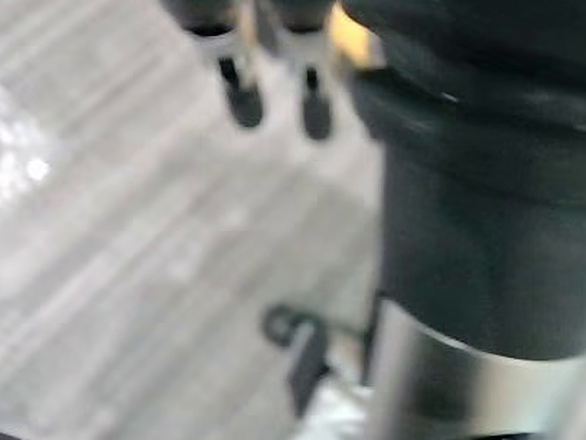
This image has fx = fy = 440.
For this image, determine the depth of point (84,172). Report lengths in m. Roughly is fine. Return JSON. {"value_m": 0.57}
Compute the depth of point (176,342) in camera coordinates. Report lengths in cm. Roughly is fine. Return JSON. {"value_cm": 54}
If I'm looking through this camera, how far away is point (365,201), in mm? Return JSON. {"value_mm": 593}
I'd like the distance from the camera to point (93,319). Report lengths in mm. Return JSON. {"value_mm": 536}
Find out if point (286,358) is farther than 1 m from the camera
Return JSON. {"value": false}
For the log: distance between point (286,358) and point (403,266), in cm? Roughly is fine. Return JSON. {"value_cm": 46}
